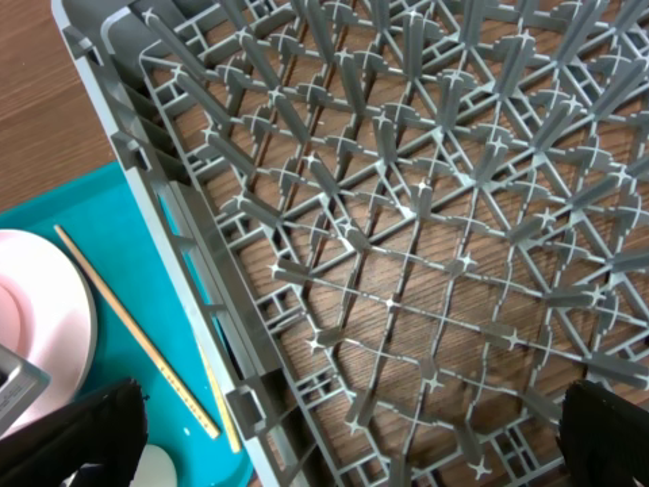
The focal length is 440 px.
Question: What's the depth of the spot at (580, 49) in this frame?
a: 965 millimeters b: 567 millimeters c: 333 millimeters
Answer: c

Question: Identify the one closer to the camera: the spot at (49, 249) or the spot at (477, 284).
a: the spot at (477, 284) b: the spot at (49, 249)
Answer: a

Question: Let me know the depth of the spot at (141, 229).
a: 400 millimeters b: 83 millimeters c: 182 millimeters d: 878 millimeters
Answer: a

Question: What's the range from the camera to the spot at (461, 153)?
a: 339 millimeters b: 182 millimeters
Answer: a

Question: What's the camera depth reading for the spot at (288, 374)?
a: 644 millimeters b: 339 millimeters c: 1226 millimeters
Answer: b

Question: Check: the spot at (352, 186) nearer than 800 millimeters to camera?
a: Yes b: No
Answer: a

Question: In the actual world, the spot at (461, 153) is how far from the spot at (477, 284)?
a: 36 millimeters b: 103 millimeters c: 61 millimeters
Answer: b

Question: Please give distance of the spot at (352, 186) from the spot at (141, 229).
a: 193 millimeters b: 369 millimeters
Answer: a

